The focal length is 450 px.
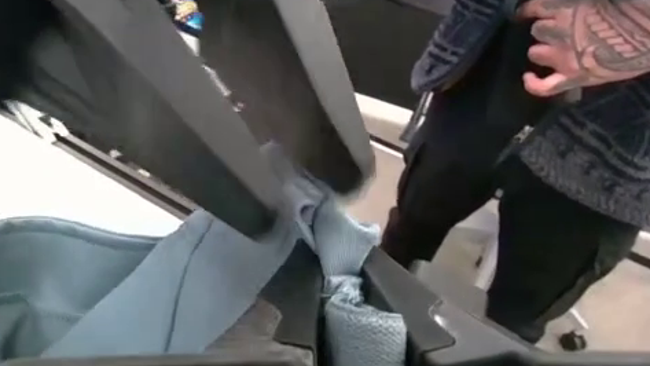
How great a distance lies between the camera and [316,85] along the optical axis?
0.094 metres

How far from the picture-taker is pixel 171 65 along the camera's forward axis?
0.085 metres

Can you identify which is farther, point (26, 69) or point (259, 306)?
point (26, 69)

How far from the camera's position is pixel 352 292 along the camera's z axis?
3.17 inches

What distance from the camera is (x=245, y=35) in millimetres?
105

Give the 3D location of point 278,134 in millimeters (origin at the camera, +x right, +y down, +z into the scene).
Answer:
(-11, -12, 105)

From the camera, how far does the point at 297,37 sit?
0.096m

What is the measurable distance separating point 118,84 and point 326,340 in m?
0.063

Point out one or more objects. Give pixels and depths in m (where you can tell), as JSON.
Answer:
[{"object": "person", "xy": [568, 101]}, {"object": "garment", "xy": [362, 350], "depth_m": 0.063}, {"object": "cloth", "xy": [19, 295], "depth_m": 0.200}]

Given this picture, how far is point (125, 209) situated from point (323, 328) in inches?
11.68

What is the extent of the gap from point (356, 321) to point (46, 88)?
9.5 cm

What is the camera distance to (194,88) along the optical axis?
0.278 ft

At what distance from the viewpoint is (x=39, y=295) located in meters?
0.201

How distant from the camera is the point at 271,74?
10.2 cm

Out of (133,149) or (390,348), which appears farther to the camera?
(133,149)

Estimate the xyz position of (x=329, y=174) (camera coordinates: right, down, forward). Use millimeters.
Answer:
(1, -2, 99)

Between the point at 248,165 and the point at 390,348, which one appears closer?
the point at 390,348

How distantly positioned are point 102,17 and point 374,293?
7.2 centimetres
